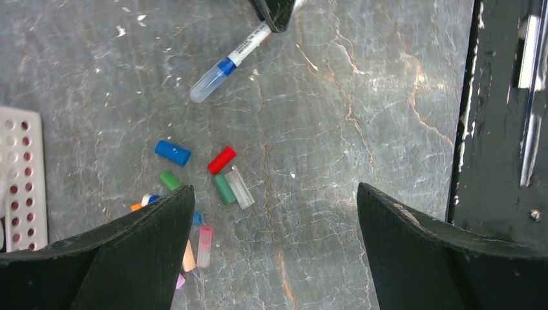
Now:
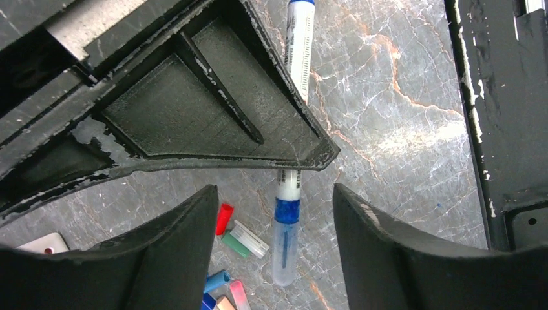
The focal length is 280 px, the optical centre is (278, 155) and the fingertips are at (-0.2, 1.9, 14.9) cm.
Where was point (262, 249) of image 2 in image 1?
[247, 201]
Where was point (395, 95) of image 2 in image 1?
[410, 109]
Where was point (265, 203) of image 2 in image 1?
[268, 160]
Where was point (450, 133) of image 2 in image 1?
[440, 156]
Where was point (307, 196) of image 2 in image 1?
[307, 166]
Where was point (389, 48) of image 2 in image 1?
[417, 70]
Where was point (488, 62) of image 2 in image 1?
[483, 111]
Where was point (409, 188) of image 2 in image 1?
[394, 190]
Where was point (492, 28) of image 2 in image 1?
[493, 88]
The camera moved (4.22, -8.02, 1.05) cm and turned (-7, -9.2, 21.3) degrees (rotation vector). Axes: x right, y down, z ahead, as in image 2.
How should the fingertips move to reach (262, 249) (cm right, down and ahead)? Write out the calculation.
Same point in image 1: (247, 201)
Lens distortion: small
Corrected for the turn = (247, 201) rotated by (7, 9.2, -21.3) degrees = (304, 167)
Shift in y = 167 - 249 = -82 px
Pixels from centre = 167 - 155 = 12 px
Depth = (focal length * move down - pixels from centre * move ahead) / shift = (280 * (-8.02) - 12 * 1.05) / (-82) = (-2245.6 - 12.6) / (-82) = -2258.2 / (-82) = 27.5 cm
Right of the camera = (x - centre x) * depth / focal length = (262 - 278) * 27.5 / 280 = -1.6 cm
Down from the camera = (y - centre y) * depth / focal length = (249 - 155) * 27.5 / 280 = 9.2 cm
From the fingertips = (right, down, depth) - fingertips = (-1.6, 9.2, 27.5) - (-0.2, 1.9, 14.9) = (-1.4, 7.3, 12.6) cm
Would closing now pinch that exact spot? no
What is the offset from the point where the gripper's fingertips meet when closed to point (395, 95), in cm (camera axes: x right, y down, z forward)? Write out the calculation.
Same point in image 1: (410, 109)
Lens distortion: small
Corrected for the turn = (410, 109) rotated by (7, 9.2, -21.3) degrees = (439, 7)
Shift in y = 7 - 95 = -88 px
Pixels from centre = 7 - 155 = -148 px
Depth = (focal length * move down - pixels from centre * move ahead) / shift = (280 * (-8.02) - (-148) * 1.05) / (-88) = (-2245.6 - (-155.4)) / (-88) = -2090.2 / (-88) = 23.8 cm
Right of the camera = (x - centre x) * depth / focal length = (395 - 278) * 23.8 / 280 = 9.9 cm
Down from the camera = (y - centre y) * depth / focal length = (95 - 155) * 23.8 / 280 = -5.1 cm
From the fingertips = (right, down, depth) - fingertips = (9.9, -5.1, 23.8) - (-0.2, 1.9, 14.9) = (10.1, -7.0, 8.9) cm
Would closing now pinch that exact spot? no
